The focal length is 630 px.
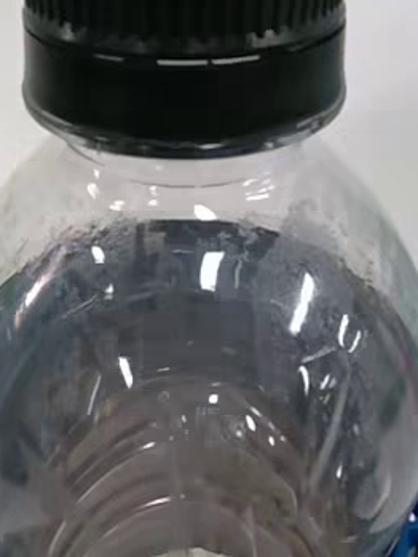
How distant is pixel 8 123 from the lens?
31.1 centimetres

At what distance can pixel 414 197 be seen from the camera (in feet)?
1.135

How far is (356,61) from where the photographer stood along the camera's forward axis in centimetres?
29.7

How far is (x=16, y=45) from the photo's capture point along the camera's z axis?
286 mm

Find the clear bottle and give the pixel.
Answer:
(187, 372)

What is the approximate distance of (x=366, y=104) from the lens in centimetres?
31.2

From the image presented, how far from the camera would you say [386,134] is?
32.3 cm

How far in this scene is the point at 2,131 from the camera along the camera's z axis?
0.314 meters

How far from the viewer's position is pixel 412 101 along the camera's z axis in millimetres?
311
